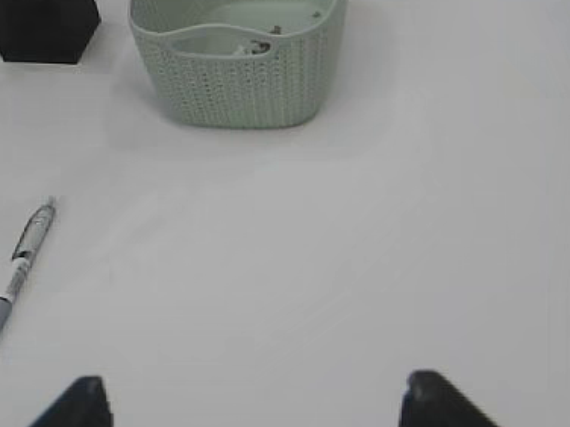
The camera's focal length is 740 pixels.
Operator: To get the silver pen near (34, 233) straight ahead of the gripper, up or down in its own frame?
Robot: Down.
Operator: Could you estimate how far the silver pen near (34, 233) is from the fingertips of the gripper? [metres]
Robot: Around 0.422 m.
